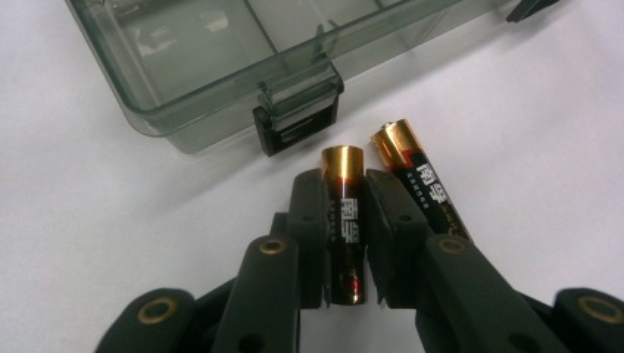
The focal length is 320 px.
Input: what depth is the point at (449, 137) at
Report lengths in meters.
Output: 0.126 meters
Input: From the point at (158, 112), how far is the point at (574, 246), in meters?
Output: 0.155 meters
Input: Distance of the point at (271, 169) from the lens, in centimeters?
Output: 11.2 centimeters
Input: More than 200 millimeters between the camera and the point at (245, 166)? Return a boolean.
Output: false
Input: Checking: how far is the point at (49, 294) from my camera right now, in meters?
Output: 0.095 meters
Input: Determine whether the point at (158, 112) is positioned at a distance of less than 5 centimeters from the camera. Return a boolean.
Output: false
